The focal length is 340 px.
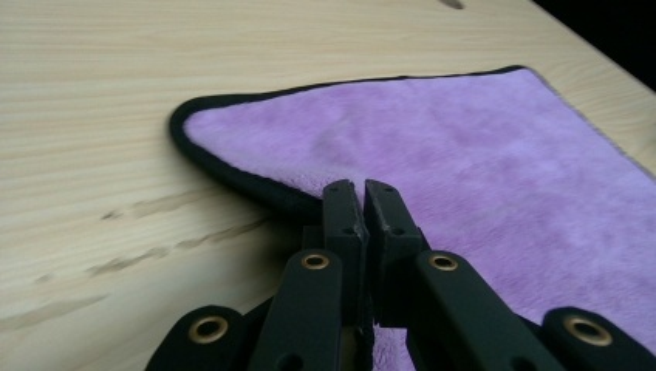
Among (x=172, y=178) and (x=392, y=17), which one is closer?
(x=172, y=178)

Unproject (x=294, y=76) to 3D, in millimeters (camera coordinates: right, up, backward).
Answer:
(-25, 81, -249)

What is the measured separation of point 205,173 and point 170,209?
26 millimetres

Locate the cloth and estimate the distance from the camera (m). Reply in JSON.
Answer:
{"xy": [466, 147], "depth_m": 0.256}

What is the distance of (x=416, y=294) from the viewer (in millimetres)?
72

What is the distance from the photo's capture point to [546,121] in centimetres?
32.3

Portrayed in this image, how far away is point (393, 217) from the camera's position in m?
0.087

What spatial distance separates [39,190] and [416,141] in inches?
8.46

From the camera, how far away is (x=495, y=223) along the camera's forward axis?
216mm

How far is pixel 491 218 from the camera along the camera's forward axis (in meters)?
0.217

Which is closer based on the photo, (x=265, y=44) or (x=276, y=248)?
(x=276, y=248)

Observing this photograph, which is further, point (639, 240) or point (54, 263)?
point (639, 240)

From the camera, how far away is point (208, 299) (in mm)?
140

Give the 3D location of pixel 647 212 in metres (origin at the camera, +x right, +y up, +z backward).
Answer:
(0.266, -0.022, -0.278)

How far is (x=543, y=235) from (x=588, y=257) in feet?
0.109

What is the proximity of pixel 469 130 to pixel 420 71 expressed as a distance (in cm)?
7.9

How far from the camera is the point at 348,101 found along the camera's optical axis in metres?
0.244

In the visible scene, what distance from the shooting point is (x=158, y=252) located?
0.145m
